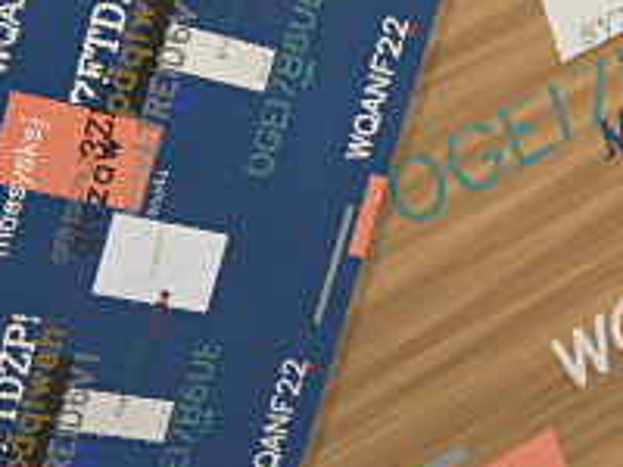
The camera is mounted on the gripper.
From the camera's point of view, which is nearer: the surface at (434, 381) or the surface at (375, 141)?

The surface at (375, 141) is closer to the camera.

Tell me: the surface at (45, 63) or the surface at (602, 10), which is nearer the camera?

The surface at (45, 63), by the look of it.

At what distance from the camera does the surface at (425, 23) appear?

It's roughly 23.9 centimetres from the lens.

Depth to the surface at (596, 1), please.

It's about 26.6 centimetres away.

